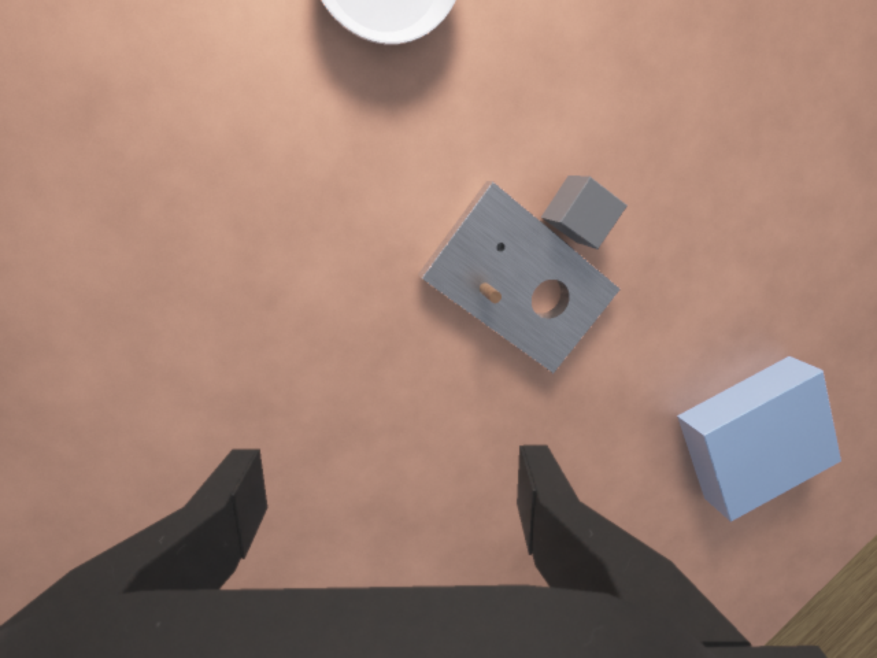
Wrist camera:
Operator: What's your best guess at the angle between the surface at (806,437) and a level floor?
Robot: 0°
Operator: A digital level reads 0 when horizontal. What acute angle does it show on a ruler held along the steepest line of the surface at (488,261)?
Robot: 0°
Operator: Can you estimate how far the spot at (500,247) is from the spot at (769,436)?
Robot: 12 inches
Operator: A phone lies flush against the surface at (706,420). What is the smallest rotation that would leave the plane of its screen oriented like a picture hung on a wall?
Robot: 0°
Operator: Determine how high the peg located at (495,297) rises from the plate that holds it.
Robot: 1 inch
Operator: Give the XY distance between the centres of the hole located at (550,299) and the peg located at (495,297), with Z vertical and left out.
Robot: 2 inches
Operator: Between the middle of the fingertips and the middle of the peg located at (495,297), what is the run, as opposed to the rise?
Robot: 4 inches
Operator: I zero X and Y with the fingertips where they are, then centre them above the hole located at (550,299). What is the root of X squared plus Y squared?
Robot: 6 inches
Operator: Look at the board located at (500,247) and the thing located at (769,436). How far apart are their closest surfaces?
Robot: 5 inches
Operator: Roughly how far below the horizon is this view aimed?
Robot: 69°
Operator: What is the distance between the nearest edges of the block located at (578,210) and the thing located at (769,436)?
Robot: 8 inches
